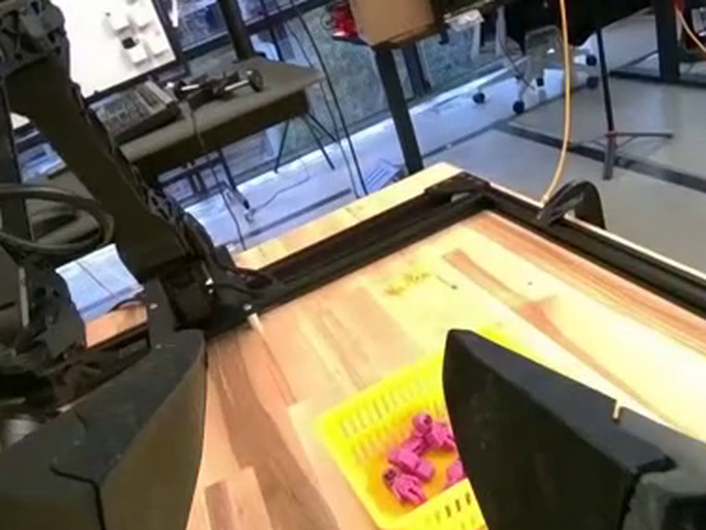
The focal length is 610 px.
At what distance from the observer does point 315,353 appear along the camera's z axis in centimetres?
60.2

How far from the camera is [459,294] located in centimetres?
61.7

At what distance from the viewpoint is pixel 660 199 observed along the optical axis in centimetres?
225.3

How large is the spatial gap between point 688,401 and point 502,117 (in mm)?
3052

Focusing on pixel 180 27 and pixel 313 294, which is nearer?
pixel 313 294

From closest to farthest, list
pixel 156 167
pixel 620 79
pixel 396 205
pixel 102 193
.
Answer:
pixel 102 193 < pixel 396 205 < pixel 156 167 < pixel 620 79

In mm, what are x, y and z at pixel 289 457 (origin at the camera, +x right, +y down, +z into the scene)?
(-53, 155, 489)

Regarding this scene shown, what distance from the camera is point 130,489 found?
0.207 feet

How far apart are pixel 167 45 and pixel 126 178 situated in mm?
2642

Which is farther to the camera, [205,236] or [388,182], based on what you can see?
[388,182]

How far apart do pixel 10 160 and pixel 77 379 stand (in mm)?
355

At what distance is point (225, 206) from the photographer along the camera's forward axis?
3256 mm

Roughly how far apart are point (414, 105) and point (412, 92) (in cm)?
8.6

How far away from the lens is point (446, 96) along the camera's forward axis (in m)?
3.615

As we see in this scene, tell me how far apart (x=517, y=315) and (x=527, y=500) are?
49.8 cm

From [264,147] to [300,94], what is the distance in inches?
97.07

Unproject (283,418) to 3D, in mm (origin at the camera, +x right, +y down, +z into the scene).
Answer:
(-63, 134, 532)

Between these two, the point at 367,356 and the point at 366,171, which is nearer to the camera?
the point at 367,356

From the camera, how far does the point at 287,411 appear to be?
54.0 centimetres

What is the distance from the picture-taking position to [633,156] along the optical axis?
258.6 centimetres

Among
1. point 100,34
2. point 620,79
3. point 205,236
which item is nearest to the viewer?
point 205,236

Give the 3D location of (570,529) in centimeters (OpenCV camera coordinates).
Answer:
(2.4, 3.0, 7.2)

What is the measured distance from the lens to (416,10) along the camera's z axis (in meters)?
2.215
